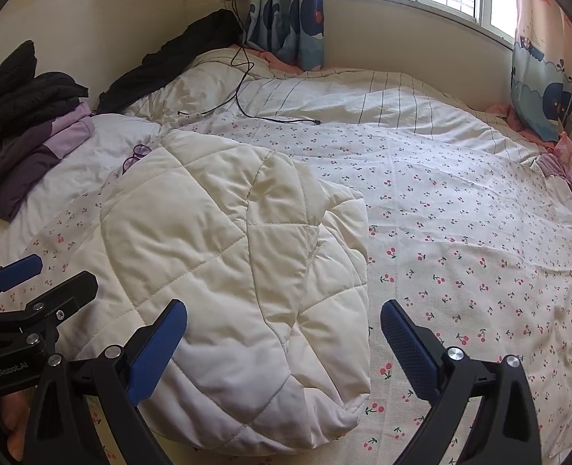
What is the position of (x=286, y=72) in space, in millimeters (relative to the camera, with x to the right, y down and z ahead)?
(6, -634, 806)

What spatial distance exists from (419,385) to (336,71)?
1023mm

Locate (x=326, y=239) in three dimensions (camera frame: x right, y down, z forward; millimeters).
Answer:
(39, 7, 232)

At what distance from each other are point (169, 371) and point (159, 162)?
18.3 cm

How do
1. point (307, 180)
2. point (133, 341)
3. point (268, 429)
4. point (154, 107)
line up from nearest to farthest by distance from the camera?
point (133, 341)
point (268, 429)
point (307, 180)
point (154, 107)

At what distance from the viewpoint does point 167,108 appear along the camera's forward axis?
2.080ft

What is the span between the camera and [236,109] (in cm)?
66.8

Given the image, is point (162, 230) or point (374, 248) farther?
point (374, 248)

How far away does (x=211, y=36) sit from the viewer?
0.725 meters

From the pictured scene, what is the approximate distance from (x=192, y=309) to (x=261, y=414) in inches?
2.88

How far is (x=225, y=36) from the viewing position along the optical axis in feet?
2.463

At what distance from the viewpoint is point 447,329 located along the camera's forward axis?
21.9cm

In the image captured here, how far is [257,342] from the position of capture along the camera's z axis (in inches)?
5.31

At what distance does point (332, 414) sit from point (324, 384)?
0.082ft

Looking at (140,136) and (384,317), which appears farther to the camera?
(140,136)

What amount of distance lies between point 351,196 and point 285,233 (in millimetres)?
159

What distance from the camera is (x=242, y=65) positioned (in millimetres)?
719

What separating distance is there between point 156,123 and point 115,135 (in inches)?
7.46

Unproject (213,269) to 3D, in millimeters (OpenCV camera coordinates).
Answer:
(-48, 25, 153)

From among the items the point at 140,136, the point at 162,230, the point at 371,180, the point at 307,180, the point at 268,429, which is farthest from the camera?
the point at 140,136

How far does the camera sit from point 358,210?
28.5 cm

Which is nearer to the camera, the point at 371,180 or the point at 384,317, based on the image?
the point at 384,317

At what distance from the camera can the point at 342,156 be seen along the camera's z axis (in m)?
0.473
